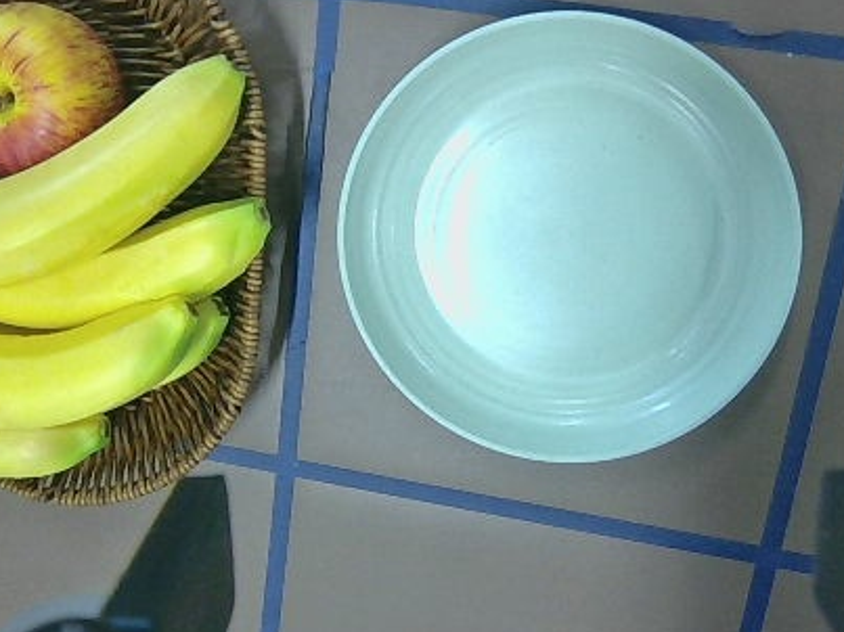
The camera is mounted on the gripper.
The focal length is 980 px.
Query: Give the straight-line distance between the plate at pixel (572, 227) and the tool tip. (in cm)
Result: roughly 28.3 cm
